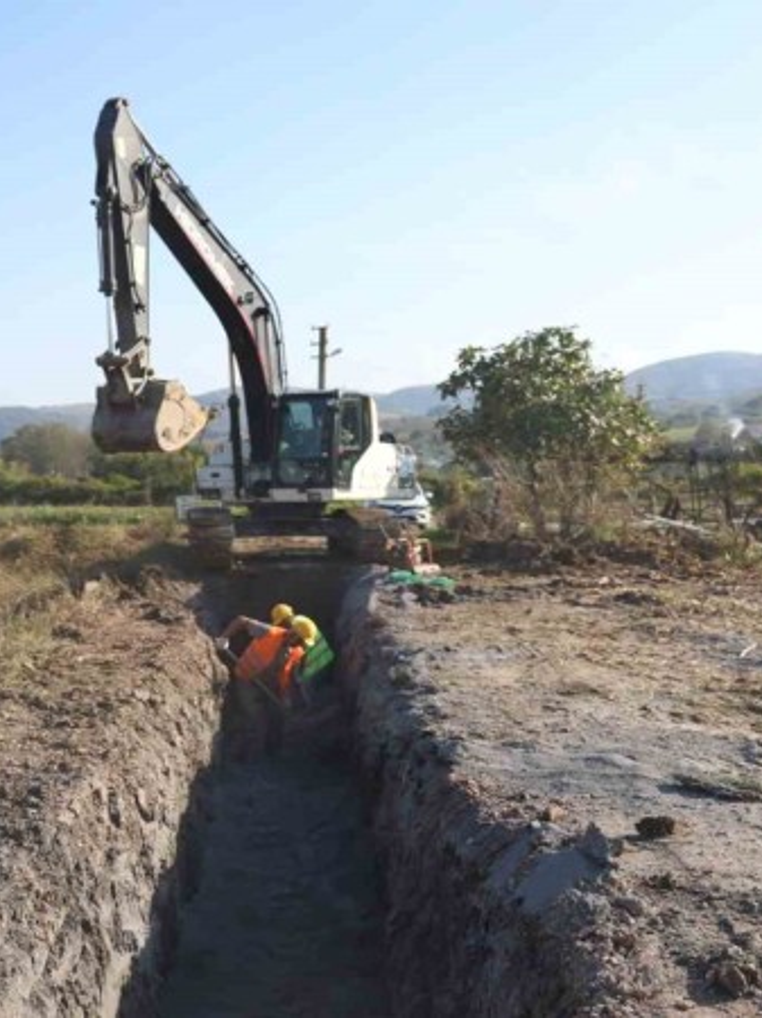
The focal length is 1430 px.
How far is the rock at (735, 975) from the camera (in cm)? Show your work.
Endpoints: (705, 976), (759, 976)
True size ~ 16.6 cm
Apparent size = 759 - 705 = 54 px
Depth = focal length * true size / apparent size = 1430 * 16.6 / 54 = 439.6 cm
